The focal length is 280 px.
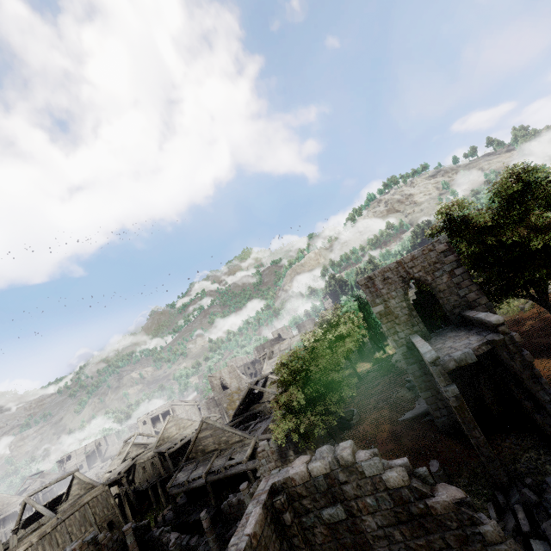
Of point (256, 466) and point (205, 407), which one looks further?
point (205, 407)

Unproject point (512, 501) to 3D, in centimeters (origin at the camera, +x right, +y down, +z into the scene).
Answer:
(933, 889, 1084)

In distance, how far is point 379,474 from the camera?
7879 millimetres

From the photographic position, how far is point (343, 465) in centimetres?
811

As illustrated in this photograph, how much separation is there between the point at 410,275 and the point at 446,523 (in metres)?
12.9

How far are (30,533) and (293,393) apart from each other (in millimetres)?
30514

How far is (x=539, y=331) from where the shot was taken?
2067cm

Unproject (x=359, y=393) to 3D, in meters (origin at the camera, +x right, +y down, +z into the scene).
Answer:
(8.16, 11.51, 26.80)

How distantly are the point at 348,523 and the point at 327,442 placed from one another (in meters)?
14.6

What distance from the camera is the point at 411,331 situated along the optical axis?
17.5m

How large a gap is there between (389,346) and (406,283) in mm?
23169

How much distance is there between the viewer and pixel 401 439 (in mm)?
17438

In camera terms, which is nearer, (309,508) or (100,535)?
(309,508)

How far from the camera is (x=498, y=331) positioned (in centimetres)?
1221

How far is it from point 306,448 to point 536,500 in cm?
1151

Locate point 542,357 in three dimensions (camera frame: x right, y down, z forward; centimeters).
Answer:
(1754, 540, 1808)

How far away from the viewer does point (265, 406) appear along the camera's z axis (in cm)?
2966

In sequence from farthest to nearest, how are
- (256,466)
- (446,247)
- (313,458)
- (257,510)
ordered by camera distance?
(256,466) > (446,247) > (313,458) > (257,510)

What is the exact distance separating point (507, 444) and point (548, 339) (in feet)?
33.3

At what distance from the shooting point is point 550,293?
24938mm

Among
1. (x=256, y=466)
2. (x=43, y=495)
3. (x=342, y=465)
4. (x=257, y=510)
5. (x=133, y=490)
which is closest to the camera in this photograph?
(x=257, y=510)

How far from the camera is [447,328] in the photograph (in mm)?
17672

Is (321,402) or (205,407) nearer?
(321,402)
